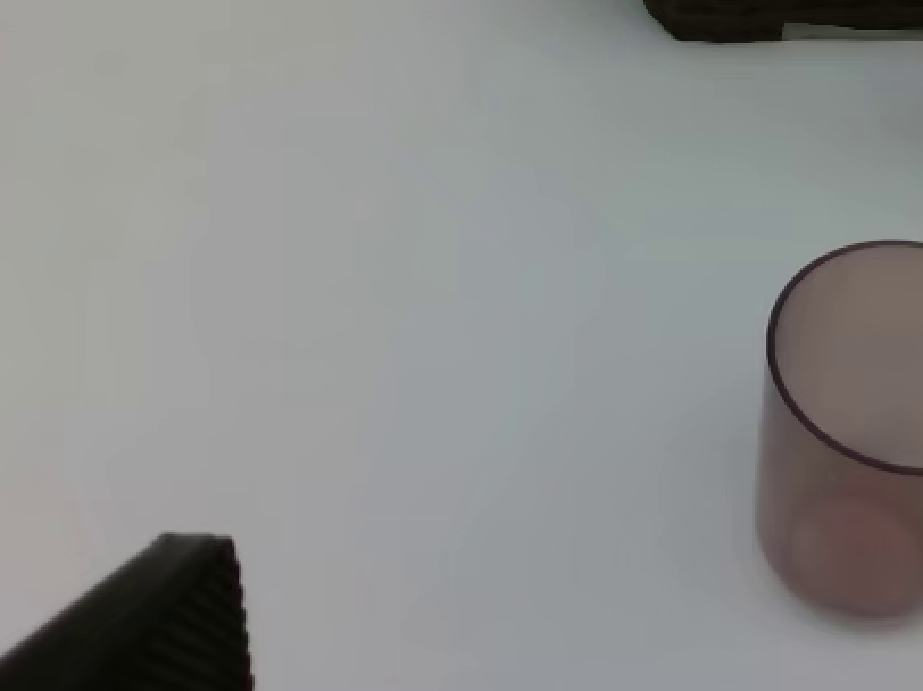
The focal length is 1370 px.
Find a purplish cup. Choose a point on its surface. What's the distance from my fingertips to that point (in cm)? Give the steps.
Where the fingertips would meet: at (696, 570), depth ~ 12.4 cm
Purplish cup: at (903, 430), depth ~ 39.7 cm
Forward = object depth - fingertip depth = 39.7 - 12.4 = 27.3 cm
Right of the fingertips ~ 6.7 cm
Down from the fingertips ~ 2.6 cm
Total distance = sqrt(forward**2 + right**2 + down**2) = sqrt(27.3**2 + 6.7**2 + 2.6**2) = 28.2 cm
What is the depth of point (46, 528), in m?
0.391
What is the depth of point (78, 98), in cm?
50.6
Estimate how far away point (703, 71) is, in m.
0.526
